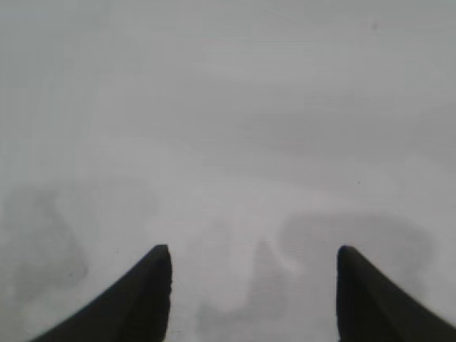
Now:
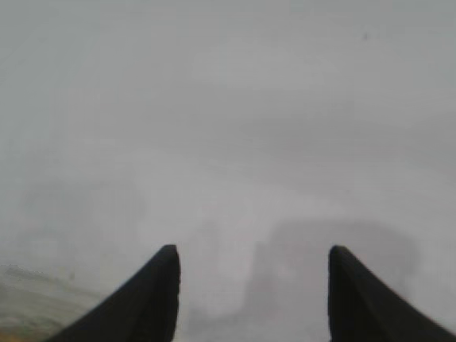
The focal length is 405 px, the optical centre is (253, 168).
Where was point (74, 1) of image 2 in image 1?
[77, 0]
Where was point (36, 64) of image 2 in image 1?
[41, 63]
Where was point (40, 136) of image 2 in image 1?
[46, 136]
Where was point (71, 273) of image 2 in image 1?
[79, 273]
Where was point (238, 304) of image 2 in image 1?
[247, 301]
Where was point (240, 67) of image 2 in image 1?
[244, 61]
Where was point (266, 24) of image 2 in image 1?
[270, 17]
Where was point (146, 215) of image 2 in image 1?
[153, 213]
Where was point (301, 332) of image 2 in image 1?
[311, 330]
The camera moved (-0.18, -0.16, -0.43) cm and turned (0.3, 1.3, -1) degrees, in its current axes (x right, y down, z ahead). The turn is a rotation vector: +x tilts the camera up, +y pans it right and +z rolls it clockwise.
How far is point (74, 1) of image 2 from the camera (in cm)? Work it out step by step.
Match in image 1: (77, 0)
Lens distortion: small
With the camera's turn undone = (77, 0) rotated by (-0.3, -1.3, 1) degrees = (69, -2)
Parallax in x = 69 - 74 = -5 px, too small to triangulate
Estimated depth ~ 38.4 cm
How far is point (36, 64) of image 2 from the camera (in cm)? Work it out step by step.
Match in image 1: (41, 63)
Lens distortion: small
With the camera's turn undone = (41, 63) rotated by (-0.3, -1.3, 1) degrees = (31, 60)
Parallax in x = 31 - 36 = -5 px, too small to triangulate
Estimated depth ~ 37.0 cm
